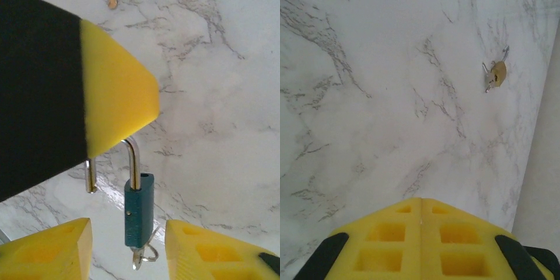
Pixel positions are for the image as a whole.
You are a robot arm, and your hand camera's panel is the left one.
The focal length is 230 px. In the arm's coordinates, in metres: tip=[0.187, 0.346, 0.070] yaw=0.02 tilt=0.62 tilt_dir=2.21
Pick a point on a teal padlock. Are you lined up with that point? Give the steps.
Teal padlock: pixel (137, 210)
Going straight down, the gripper lands at: (163, 203)
Offset right in the picture ≈ 0.007 m, after correcting for the viewing angle (in raw pixels, the point is left of the landing spot)
Offset up in the picture ≈ 0.012 m, after correcting for the viewing angle (in raw pixels, the point is below the landing spot)
Picture right, in the arm's axes = (cos(yaw), sin(yaw)) = (cos(0.02), sin(0.02)) = (1.000, 0.020)
Picture up, in the arm's axes = (-sin(yaw), cos(yaw)) = (-0.020, 1.000)
Move = offset right · picture right + offset up · picture up = 0.007 · (1.000, 0.020) + 0.012 · (-0.020, 1.000) = (0.007, 0.012) m
Goal = tip + move = (0.187, 0.346) + (0.007, 0.012) = (0.194, 0.358) m
Length of the move = √(0.007² + 0.012²) = 0.014 m
Lined up (within 0.02 m)? 0.014 < 0.02, so yes
